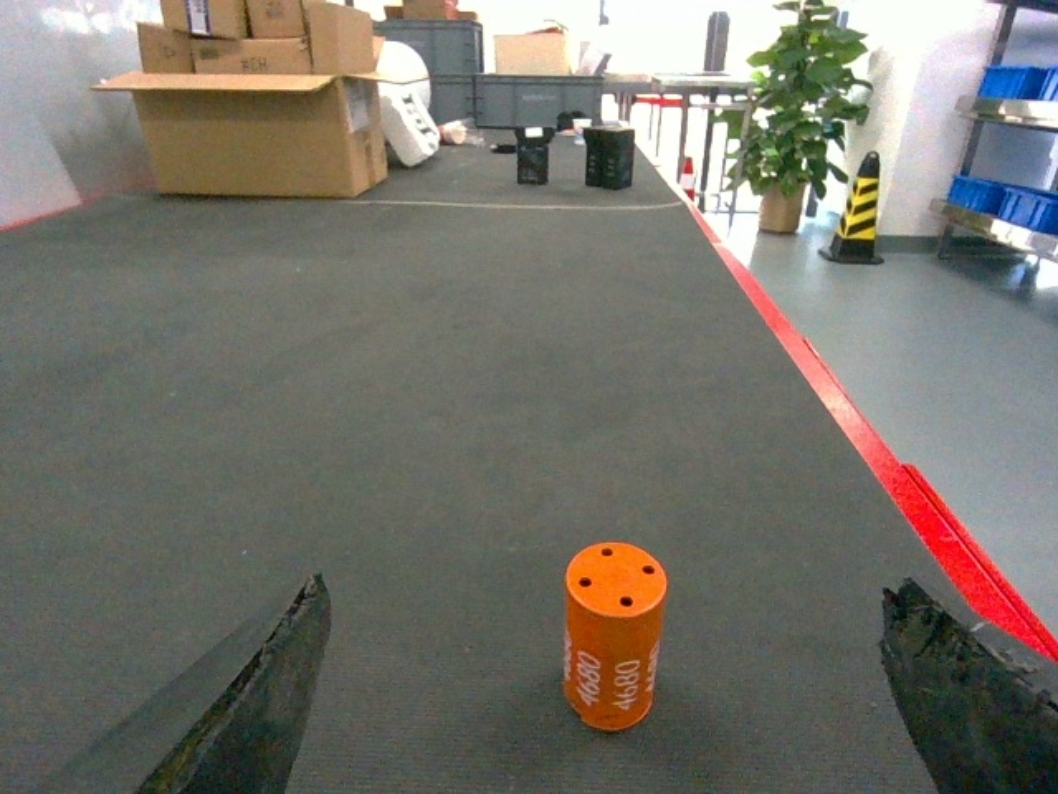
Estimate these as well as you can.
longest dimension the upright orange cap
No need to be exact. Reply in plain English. In real life, the upright orange cap is about 3 inches long.
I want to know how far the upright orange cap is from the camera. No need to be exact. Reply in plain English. The upright orange cap sits 11 inches from the camera.
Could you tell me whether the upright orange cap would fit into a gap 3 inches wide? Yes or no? Yes.
